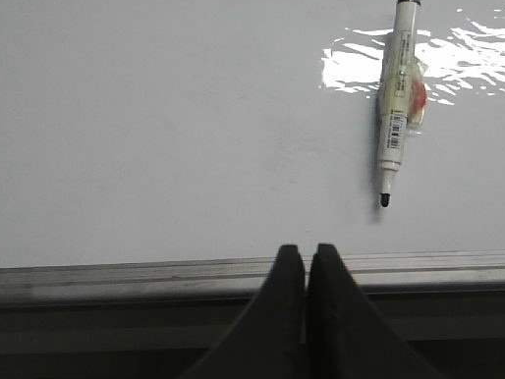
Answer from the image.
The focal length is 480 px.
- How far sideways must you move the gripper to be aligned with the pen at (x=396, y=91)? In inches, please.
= right: 2.3
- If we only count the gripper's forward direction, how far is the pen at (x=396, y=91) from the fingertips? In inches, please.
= 7.5
